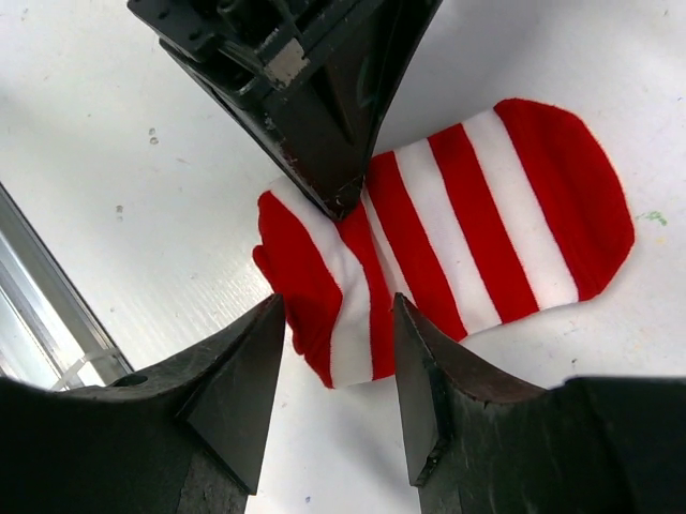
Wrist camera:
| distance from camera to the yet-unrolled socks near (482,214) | 171 mm |
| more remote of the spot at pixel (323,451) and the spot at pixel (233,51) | the spot at pixel (323,451) |
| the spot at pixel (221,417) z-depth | 82 mm |
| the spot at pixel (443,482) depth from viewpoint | 70 mm |
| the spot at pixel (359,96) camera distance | 134 mm |
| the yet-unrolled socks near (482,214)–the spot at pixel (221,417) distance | 129 mm |
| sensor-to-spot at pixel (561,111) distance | 164 mm |
